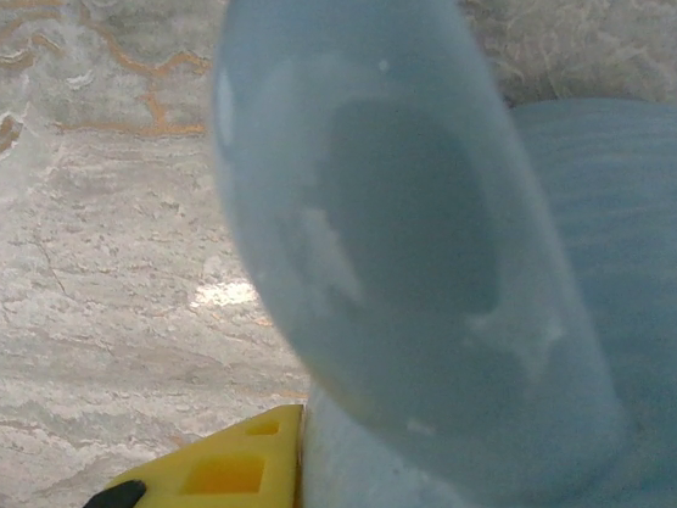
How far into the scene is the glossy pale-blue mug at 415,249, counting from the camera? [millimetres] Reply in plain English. The camera is separated from the glossy pale-blue mug at 415,249 by 83 mm.
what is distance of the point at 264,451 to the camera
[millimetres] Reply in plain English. Looking through the camera, the point at 264,451 is about 72 mm away.
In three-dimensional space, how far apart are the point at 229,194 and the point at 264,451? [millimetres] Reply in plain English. A straight line from the point at 229,194 to the point at 264,451 would be 65 mm long.
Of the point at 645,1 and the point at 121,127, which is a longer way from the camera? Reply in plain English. Checking the point at 645,1 against the point at 121,127, the farther from the camera turns out to be the point at 121,127.
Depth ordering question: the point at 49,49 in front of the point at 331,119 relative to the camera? No.
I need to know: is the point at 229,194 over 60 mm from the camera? Yes.
